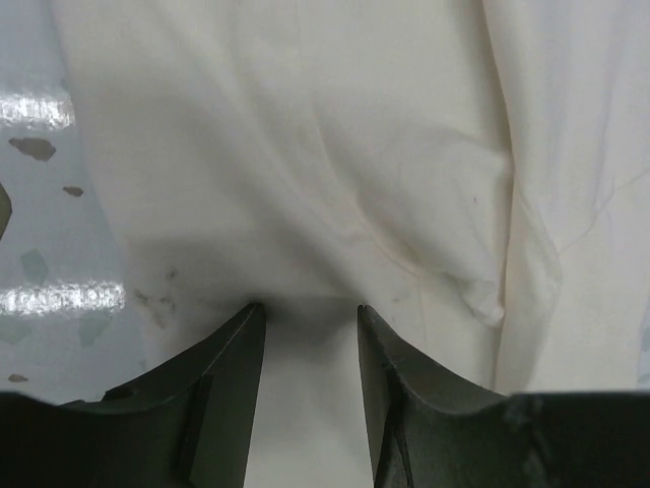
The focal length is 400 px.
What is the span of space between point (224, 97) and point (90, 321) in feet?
0.291

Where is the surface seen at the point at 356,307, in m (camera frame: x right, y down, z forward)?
(0.010, 0.023, 0.153)

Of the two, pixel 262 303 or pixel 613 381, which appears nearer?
pixel 262 303

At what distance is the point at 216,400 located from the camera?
0.270ft

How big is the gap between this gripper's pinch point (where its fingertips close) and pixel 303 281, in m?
0.015

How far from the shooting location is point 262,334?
13.9cm

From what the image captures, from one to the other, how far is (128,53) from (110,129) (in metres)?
0.024

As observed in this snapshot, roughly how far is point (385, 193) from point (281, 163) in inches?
1.65

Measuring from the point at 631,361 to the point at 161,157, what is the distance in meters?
0.269

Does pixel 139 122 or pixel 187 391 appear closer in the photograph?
pixel 187 391

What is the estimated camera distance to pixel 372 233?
0.162 metres

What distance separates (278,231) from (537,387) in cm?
15.9

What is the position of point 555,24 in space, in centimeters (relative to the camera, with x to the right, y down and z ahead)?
(8.6, -8.6, 15.1)

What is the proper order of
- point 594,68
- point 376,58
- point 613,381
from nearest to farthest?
1. point 376,58
2. point 594,68
3. point 613,381

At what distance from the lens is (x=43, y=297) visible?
0.418 ft

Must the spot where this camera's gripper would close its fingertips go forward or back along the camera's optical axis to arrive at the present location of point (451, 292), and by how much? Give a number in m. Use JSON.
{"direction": "forward", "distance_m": 0.034}

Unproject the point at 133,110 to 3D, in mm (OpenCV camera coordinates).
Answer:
(-63, -44, 125)

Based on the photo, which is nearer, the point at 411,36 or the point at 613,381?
the point at 411,36

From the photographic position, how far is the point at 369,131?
0.146 meters

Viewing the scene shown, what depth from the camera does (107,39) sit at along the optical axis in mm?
116

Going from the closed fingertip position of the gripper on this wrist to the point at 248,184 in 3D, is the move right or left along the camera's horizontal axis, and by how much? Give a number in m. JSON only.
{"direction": "left", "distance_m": 0.022}

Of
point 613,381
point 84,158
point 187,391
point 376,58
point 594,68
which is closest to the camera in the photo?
point 187,391

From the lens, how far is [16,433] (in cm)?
3.4

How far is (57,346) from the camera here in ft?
0.433

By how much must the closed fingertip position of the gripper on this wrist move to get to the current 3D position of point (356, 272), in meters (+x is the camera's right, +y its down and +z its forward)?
(0.018, -0.014, 0.013)

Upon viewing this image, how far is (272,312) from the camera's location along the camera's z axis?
0.519 ft

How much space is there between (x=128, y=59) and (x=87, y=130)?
0.025 meters
